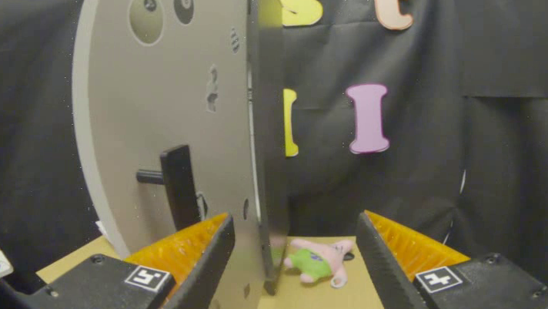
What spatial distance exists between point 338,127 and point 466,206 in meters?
0.727

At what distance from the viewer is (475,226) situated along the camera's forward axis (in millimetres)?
784

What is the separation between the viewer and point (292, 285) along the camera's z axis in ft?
2.223

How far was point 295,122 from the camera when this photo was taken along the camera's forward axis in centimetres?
100.6

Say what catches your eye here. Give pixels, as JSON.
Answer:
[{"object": "grey shoe cabinet door", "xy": [163, 93]}, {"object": "black handle", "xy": [177, 186]}, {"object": "dark panel", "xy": [272, 162]}]

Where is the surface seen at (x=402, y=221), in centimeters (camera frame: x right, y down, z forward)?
(59.3, 38.2, 104.9)

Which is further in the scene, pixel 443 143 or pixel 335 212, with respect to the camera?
pixel 335 212

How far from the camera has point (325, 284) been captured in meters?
0.664

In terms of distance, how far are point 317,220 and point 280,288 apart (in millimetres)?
503

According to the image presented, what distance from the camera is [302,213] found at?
1.118 meters

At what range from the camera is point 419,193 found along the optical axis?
3.213 ft

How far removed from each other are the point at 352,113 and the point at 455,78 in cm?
48.3

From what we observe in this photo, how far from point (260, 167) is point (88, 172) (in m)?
0.369

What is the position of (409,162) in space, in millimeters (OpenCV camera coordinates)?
(566, 51, 952)

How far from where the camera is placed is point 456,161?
88.6cm

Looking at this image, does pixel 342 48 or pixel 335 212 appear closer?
pixel 342 48

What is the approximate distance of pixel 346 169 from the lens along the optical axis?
3.341 feet

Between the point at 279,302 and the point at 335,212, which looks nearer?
the point at 279,302
